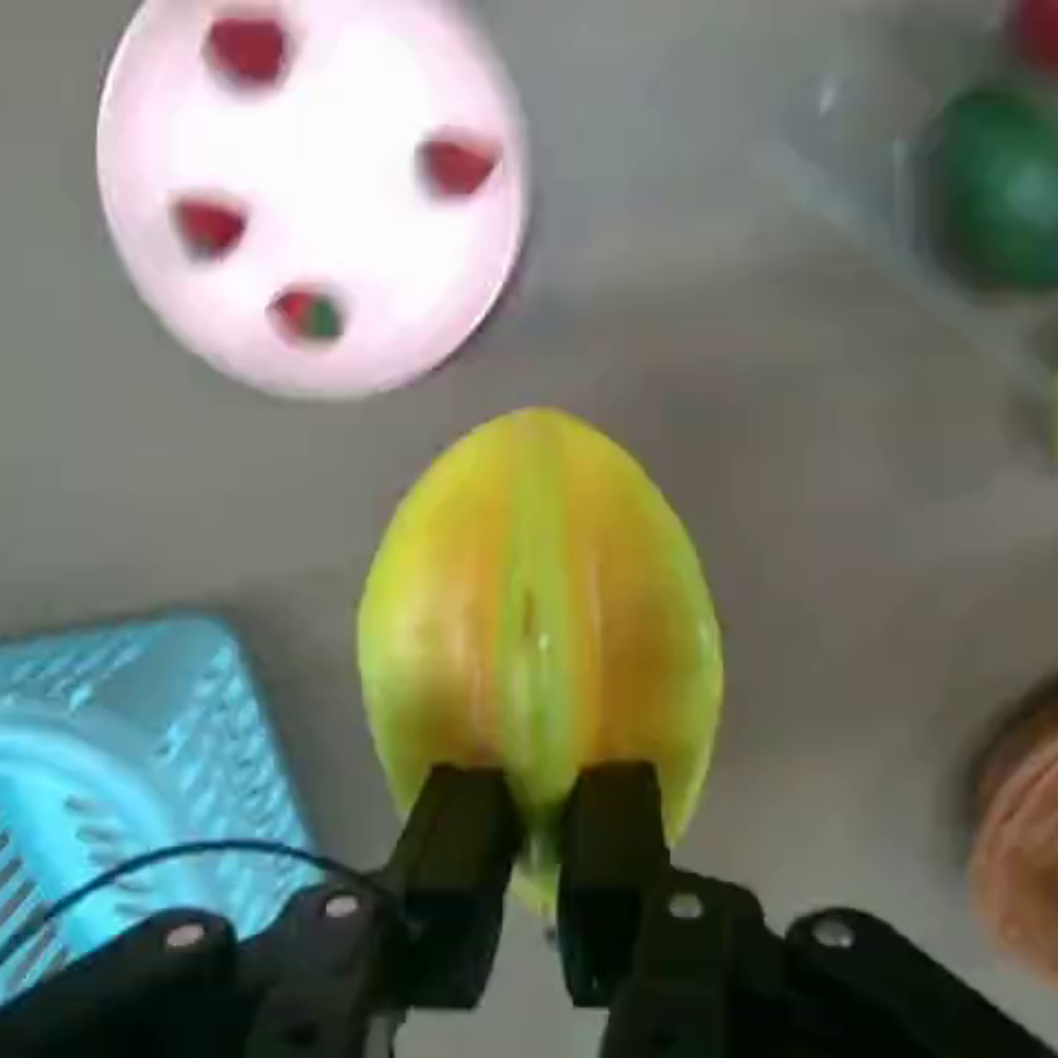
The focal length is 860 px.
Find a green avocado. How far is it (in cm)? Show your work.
Pixel: (1015, 188)
Edges: (1015, 91), (1015, 287)
Span in pixels = 287 - 91 = 196 px
Actual span ≈ 8.2 cm
Distance from the camera = focal length * actual span / span in pixels = 860 * 8.2 / 196 = 36.0 cm
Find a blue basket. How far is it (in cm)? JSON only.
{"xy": [49, 759], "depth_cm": 32.6}
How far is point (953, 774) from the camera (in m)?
0.57
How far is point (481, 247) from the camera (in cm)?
42.6
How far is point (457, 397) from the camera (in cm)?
46.7
